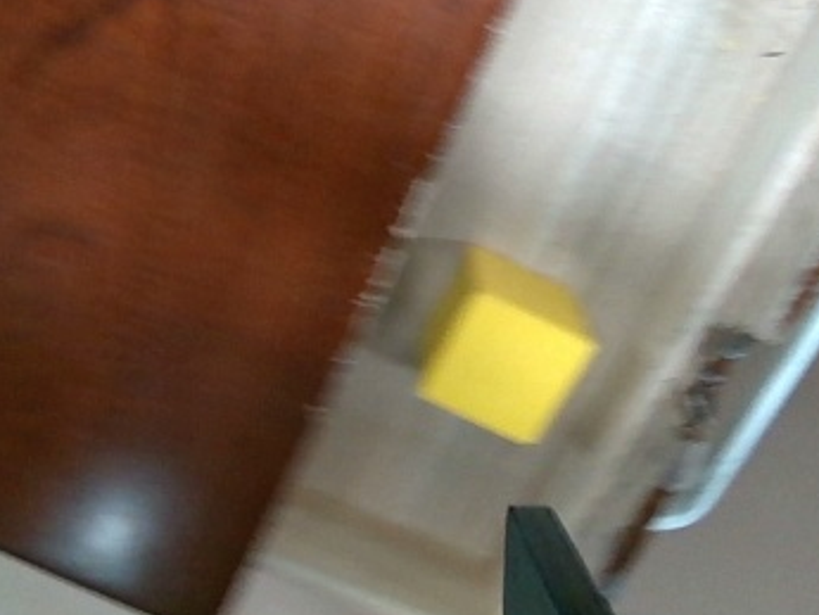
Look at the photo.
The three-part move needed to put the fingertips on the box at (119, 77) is 44 millimeters left, 84 millimeters up and 131 millimeters forward.
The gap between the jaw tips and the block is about 199 millimeters.
